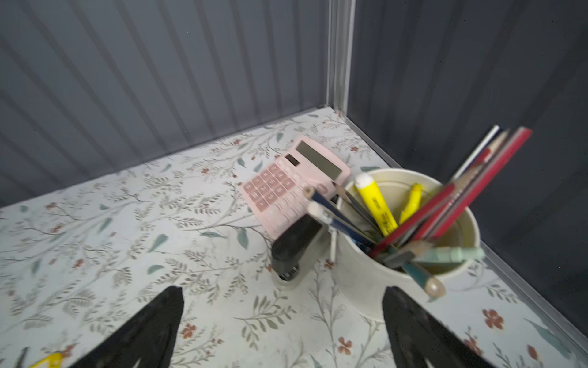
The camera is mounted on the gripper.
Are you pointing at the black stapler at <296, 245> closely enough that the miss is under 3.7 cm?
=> No
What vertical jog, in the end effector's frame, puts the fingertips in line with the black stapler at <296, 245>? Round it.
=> Move the gripper 7 cm down.
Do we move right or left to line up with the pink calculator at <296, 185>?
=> Right, no doubt.
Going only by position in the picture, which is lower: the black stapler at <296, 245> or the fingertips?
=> In the picture, the fingertips appear lower than the black stapler at <296, 245>.
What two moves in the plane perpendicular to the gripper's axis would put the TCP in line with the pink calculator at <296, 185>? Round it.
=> Go 2 cm right and 6 cm down.
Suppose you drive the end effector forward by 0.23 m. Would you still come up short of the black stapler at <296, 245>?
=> No
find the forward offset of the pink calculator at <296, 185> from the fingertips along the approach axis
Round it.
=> Something like 22 cm.
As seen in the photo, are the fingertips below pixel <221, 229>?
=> Yes.
